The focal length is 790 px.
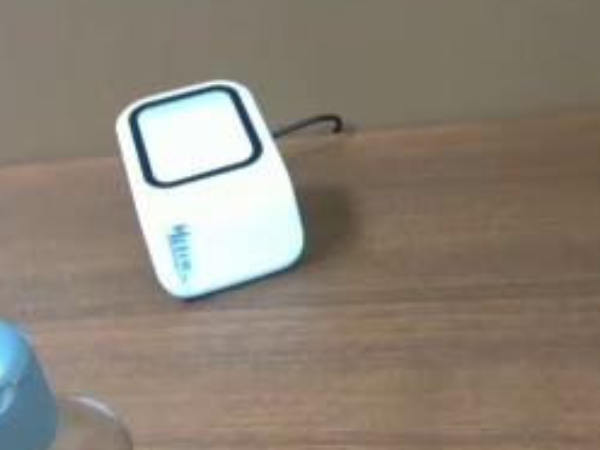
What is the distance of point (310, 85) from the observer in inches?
24.29

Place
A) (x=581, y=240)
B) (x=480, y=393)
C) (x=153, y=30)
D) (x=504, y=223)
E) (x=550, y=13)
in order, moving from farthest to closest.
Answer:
(x=153, y=30) > (x=550, y=13) > (x=504, y=223) > (x=581, y=240) > (x=480, y=393)

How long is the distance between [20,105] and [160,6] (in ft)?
0.53

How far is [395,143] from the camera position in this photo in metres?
0.60

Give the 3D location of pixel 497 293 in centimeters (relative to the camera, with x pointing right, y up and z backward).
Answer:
(10.6, -3.6, -41.6)

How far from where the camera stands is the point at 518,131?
573mm

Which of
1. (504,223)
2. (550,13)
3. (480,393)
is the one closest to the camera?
(480,393)

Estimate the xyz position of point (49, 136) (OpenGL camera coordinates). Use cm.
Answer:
(-21.3, 7.7, -68.5)

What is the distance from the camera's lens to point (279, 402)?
0.38 m

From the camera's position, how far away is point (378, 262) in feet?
1.52

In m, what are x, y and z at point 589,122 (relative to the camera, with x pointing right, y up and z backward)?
(0.216, 0.077, -0.567)

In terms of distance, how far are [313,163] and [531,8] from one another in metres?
0.20

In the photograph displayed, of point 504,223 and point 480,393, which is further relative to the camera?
point 504,223

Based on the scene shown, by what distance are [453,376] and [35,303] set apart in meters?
0.27

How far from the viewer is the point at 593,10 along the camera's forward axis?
546 mm

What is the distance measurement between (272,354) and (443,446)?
111 millimetres

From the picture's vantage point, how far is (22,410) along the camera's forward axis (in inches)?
6.77

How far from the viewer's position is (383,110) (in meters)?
0.62

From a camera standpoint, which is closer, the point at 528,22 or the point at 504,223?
the point at 504,223

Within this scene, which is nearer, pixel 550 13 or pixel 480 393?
pixel 480 393

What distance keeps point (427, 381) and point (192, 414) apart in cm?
11.2

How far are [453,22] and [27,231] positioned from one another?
0.35m

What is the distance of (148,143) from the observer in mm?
492
